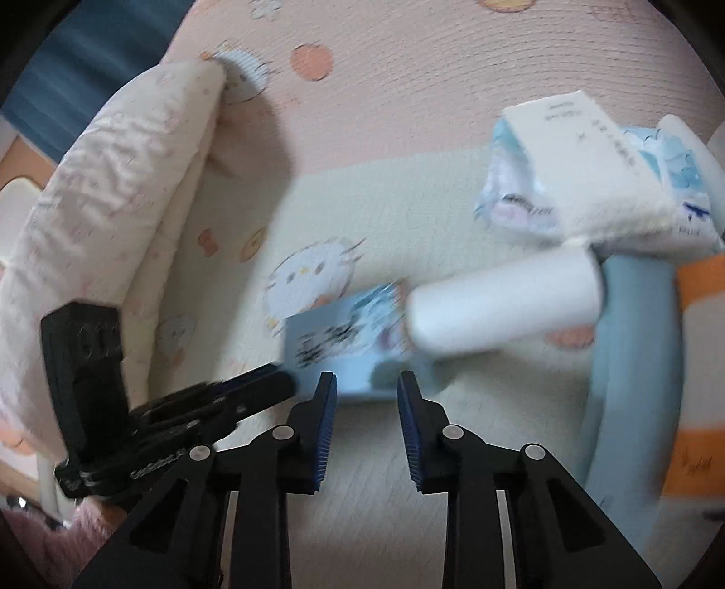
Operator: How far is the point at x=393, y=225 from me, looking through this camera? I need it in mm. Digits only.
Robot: 242
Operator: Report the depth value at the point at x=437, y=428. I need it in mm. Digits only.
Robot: 82
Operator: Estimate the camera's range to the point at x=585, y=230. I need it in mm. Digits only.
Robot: 100
